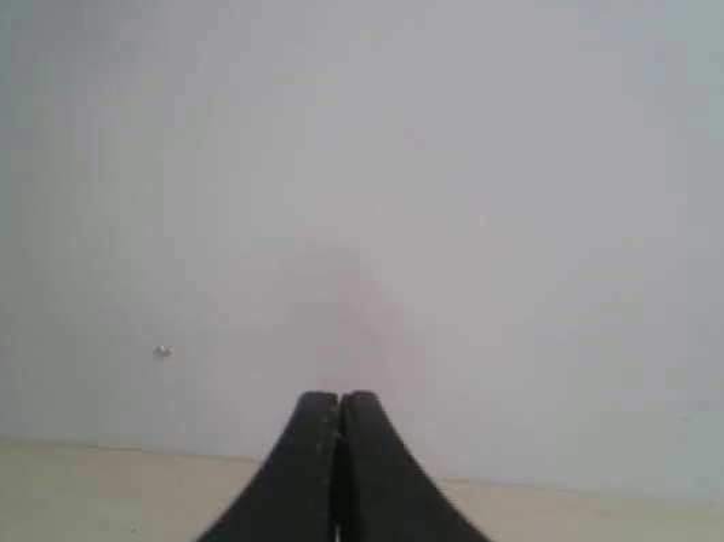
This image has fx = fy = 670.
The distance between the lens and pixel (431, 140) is 0.639 metres.
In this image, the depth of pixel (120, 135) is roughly 0.696 metres.
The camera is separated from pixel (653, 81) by 0.595 metres.
